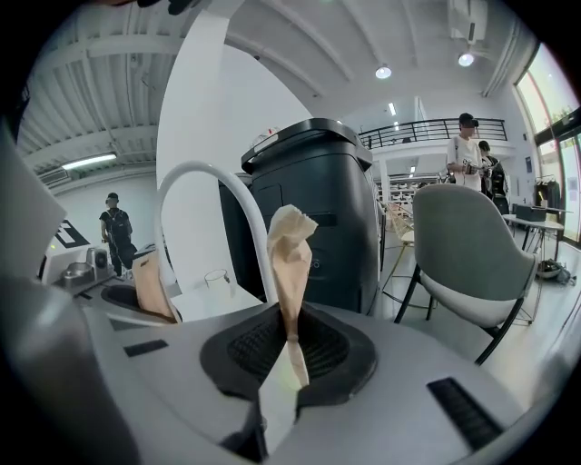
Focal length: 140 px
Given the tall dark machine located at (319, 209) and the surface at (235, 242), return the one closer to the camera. tall dark machine located at (319, 209)
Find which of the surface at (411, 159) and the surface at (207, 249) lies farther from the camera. surface at (411, 159)
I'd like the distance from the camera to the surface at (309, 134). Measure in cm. 38.8
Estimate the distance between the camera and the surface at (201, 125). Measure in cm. 42.3
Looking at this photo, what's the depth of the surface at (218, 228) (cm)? 53.2
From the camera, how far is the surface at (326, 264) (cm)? 46.9
